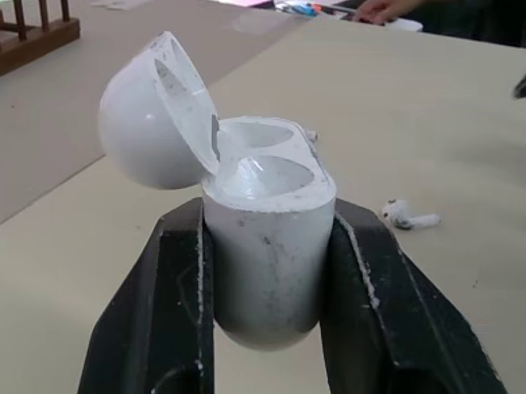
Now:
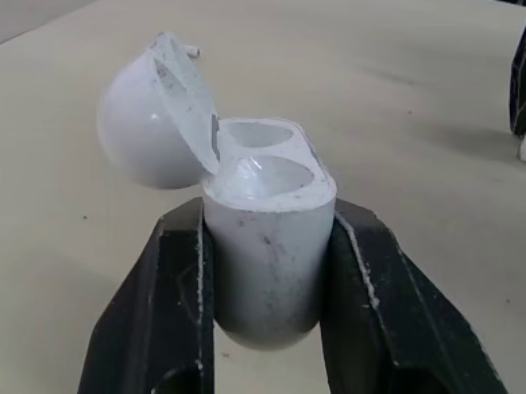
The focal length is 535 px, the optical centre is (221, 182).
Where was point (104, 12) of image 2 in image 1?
[217, 98]
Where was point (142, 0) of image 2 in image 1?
[248, 83]
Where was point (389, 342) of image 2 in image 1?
on the gripper
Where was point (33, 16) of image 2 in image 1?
hidden
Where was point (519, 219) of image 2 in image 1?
out of view
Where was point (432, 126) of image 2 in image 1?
out of view
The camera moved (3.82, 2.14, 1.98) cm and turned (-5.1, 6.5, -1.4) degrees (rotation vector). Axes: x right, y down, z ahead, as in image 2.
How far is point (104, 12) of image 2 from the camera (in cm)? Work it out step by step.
Match in image 1: (217, 98)
Lens distortion: small
Corrected for the turn = (217, 98) rotated by (5.1, -6.5, 1.4) degrees = (158, 47)
Shift in x = 158 − 104 = 54 px
Pixels from centre = 158 − 221 = -63 px
Depth = (focal length × move right − pixels from centre × move ahead) ÷ shift = (535 × 3.82 − (-63) × 1.98) ÷ 54 = (2043.7 − (-124.74)) ÷ 54 = 2168.44 ÷ 54 = 40.2 cm
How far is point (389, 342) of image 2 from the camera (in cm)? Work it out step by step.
Match in image 1: it moves with the camera, so can't triangulate
Depth ≈ 6.2 cm
